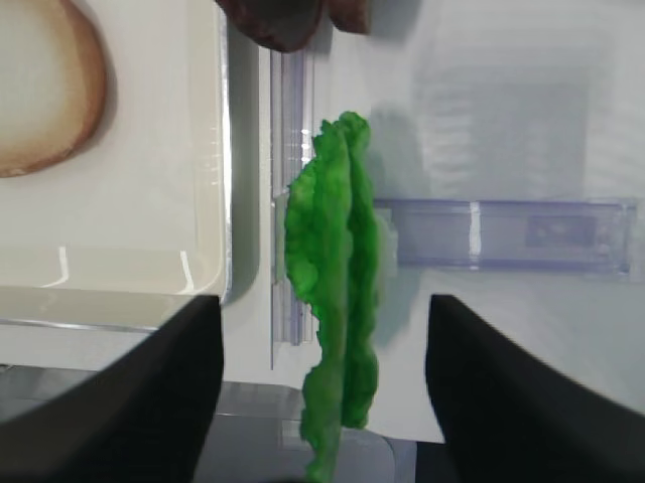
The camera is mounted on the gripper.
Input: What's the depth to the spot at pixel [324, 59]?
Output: 23.1 centimetres
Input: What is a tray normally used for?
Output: Holding or carrying items.
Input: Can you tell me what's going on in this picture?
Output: A gripper's two dark fingers are seen from above on either side of a frilly green lettuce leaf, with clear plastic pieces on a white surface and a cream tray holding a round, bread-like item at the left.
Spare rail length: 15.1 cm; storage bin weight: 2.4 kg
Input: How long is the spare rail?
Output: The spare rail is 15.1 cm long.
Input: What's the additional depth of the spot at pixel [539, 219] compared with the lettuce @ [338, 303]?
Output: 10.8 centimetres
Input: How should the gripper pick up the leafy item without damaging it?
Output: Gently, with a light grip.
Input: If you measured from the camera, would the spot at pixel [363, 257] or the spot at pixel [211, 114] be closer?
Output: the spot at pixel [363, 257]
